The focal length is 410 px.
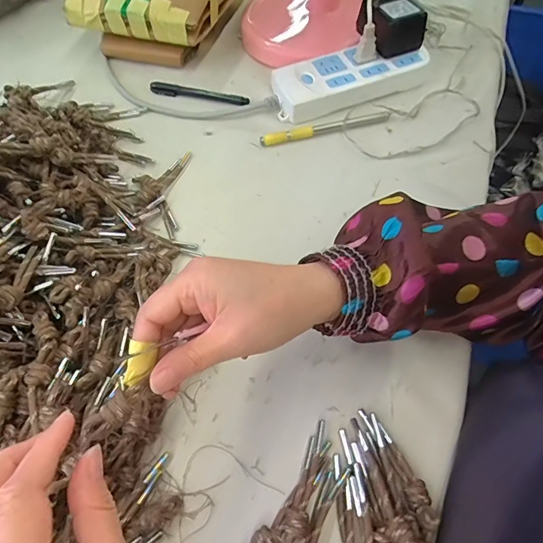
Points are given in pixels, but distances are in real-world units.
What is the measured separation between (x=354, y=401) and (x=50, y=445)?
0.214 meters

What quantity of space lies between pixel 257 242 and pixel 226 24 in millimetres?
400

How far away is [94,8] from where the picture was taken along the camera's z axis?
51.8 centimetres

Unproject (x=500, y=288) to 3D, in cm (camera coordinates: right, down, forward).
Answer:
(15.8, 1.2, 28.7)

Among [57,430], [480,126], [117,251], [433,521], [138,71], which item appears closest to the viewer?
[57,430]

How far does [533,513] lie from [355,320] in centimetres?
14.0

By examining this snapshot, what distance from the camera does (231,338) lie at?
0.234 metres

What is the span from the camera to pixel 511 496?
249mm

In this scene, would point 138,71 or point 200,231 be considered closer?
point 200,231

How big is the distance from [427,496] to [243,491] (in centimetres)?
12.4

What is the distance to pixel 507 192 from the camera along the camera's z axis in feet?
3.529

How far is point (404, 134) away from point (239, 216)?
0.205 meters

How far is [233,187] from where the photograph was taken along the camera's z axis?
440mm

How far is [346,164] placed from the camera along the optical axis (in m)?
0.443

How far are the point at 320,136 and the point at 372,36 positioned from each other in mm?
131

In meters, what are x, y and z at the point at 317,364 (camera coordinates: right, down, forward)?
(0.037, 0.075, 0.334)

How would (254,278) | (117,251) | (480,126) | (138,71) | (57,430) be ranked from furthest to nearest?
(138,71), (480,126), (117,251), (254,278), (57,430)

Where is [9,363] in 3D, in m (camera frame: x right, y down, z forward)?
(-0.194, 0.068, 0.299)

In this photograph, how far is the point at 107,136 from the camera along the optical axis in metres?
0.479

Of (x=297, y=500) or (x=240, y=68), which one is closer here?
(x=297, y=500)

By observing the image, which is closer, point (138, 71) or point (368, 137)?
point (368, 137)

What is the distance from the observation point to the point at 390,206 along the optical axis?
27.6cm

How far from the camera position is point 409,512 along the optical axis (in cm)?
27.3
